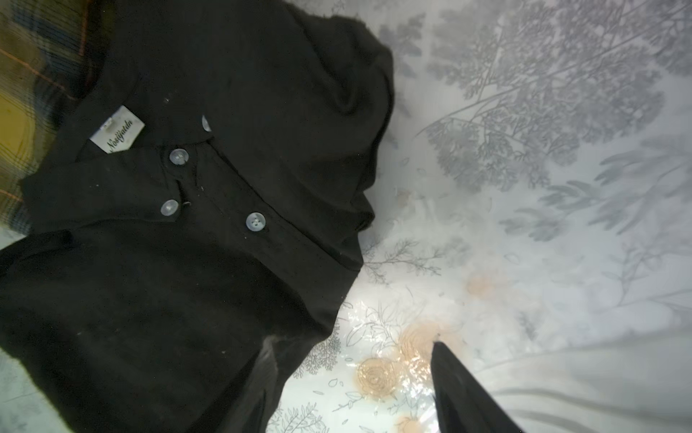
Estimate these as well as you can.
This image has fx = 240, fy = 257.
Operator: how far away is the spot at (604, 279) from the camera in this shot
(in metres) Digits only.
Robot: 0.130
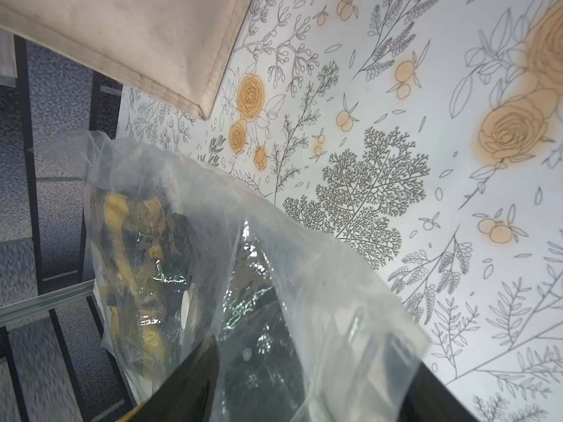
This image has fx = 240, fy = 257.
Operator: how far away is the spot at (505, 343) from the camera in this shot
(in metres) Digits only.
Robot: 0.132
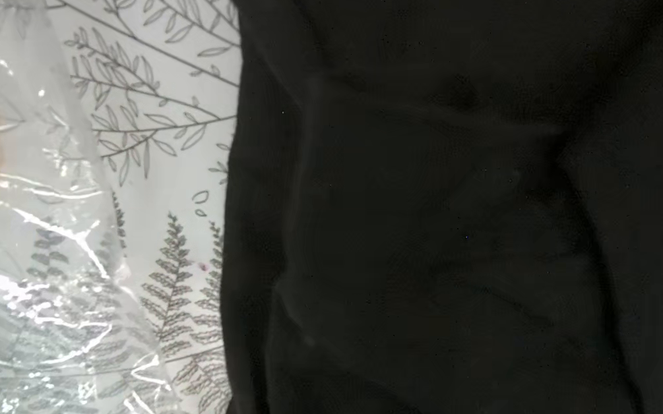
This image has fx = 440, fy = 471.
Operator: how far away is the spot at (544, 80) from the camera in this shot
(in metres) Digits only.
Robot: 0.115
